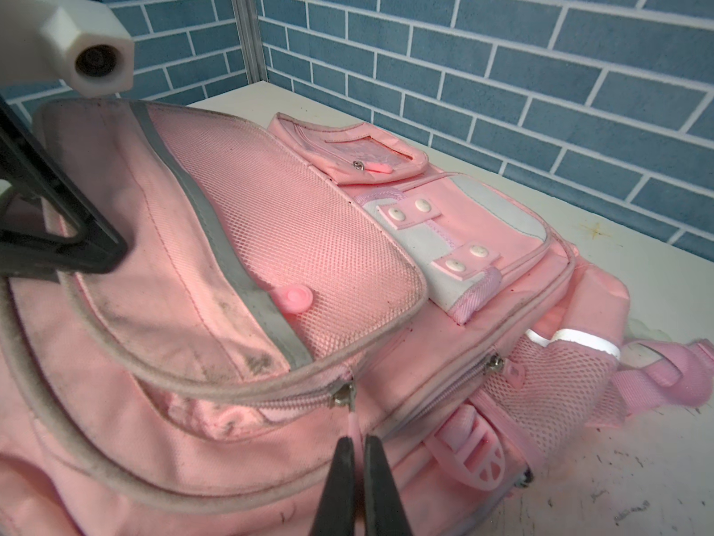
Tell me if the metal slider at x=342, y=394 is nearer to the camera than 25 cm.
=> Yep.
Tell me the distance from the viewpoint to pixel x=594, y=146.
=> 37.6 cm.
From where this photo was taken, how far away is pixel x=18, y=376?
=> 10.0 cm.
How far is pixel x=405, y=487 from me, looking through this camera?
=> 12.6 cm.
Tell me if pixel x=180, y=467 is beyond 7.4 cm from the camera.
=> Yep.
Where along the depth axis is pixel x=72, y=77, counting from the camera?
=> 15.1 cm.
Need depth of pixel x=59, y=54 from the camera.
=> 14.1 cm.
